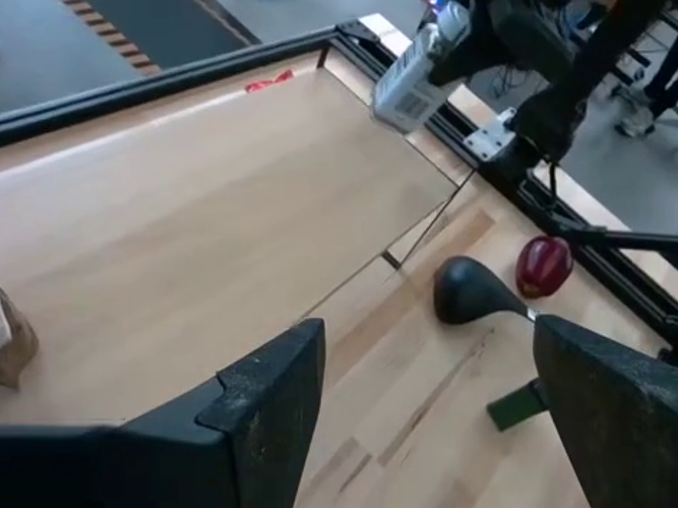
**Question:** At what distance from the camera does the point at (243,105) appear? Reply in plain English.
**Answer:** Its depth is about 0.425 m.

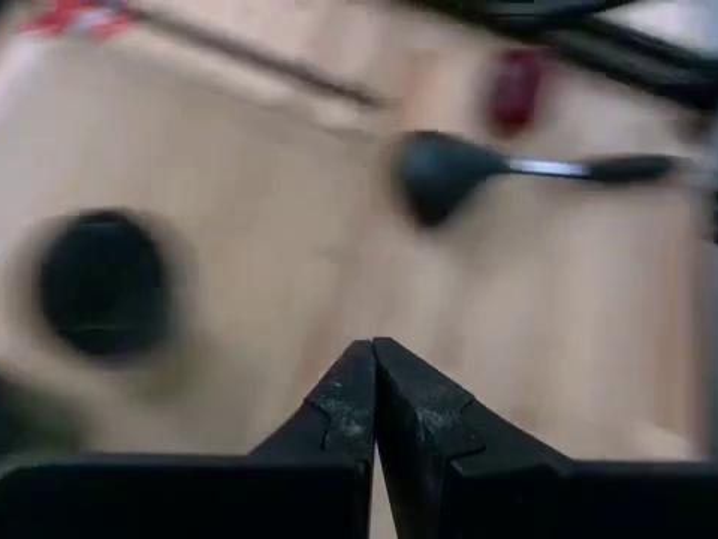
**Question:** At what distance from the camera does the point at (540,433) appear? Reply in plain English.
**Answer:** Its depth is about 0.403 m.

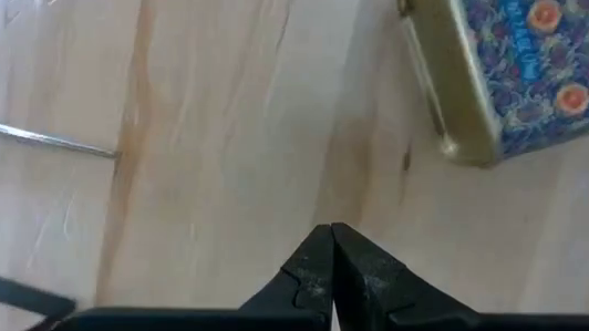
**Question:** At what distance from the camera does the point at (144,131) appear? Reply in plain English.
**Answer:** Its depth is about 0.153 m.

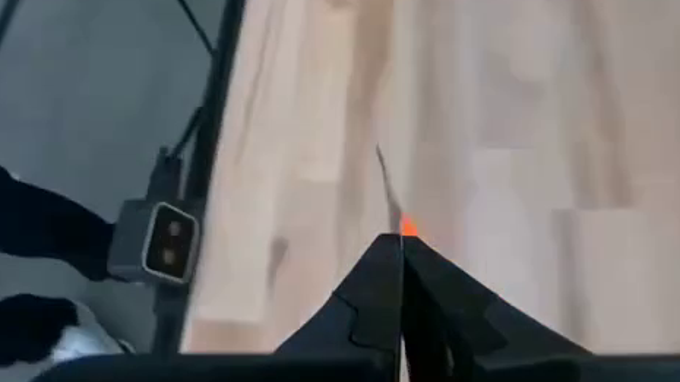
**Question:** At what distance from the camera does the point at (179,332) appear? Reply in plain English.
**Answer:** Its depth is about 0.309 m.

